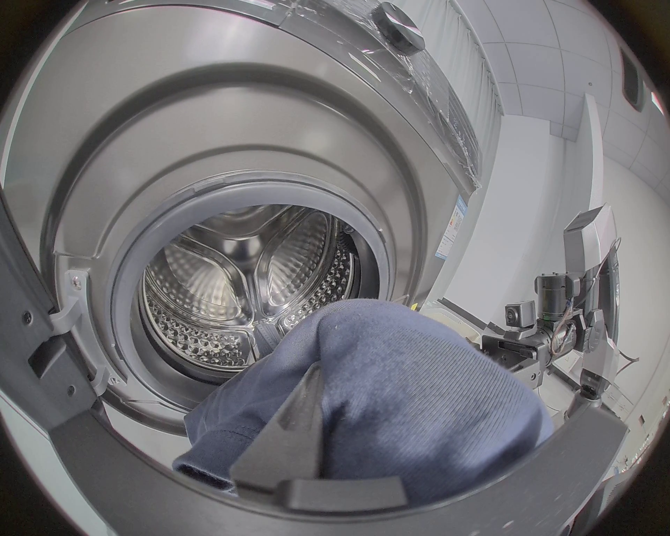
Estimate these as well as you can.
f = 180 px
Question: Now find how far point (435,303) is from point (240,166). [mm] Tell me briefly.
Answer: It comes to 2455 millimeters.

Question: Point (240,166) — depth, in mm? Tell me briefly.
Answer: 99 millimeters.

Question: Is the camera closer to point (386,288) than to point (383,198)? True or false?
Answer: False

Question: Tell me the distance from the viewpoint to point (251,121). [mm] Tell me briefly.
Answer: 89 millimeters, roughly.

